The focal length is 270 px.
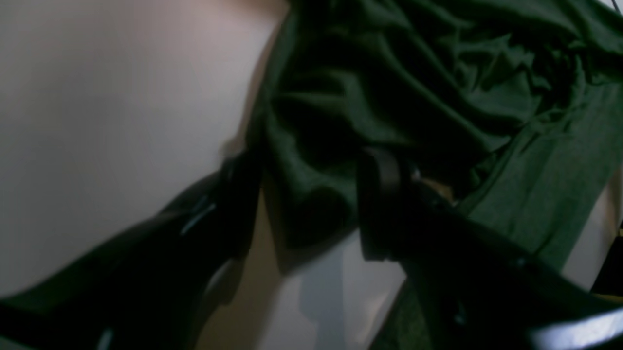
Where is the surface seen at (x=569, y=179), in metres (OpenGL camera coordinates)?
(0.219, -0.002, -0.226)

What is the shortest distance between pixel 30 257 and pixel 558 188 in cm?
33.6

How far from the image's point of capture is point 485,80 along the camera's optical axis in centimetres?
18.7

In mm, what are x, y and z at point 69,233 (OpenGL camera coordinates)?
(-96, -22, -101)

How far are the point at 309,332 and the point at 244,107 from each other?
4.70 inches

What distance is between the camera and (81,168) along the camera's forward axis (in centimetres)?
10.4

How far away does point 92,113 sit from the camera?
4.19 inches

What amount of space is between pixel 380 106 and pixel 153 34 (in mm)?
112

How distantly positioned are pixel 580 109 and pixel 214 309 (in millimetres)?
331

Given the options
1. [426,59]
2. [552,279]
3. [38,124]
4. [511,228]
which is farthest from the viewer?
[511,228]

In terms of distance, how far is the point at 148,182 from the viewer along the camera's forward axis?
0.370 feet

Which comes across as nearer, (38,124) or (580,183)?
(38,124)

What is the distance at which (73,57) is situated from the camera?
0.345 ft

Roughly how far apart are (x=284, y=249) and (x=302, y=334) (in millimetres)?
45

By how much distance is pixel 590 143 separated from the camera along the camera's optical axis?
0.238 metres

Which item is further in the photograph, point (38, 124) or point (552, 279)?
point (38, 124)

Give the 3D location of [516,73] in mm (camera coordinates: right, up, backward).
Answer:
(156, 82, -204)

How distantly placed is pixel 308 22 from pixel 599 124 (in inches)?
11.43

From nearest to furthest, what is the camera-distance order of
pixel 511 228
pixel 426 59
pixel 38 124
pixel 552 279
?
pixel 552 279 < pixel 38 124 < pixel 426 59 < pixel 511 228

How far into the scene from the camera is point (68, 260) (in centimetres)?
10.0

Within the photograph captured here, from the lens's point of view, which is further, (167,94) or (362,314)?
(362,314)

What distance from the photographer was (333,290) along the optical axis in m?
0.143

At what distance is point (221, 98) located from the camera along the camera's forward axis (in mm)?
127
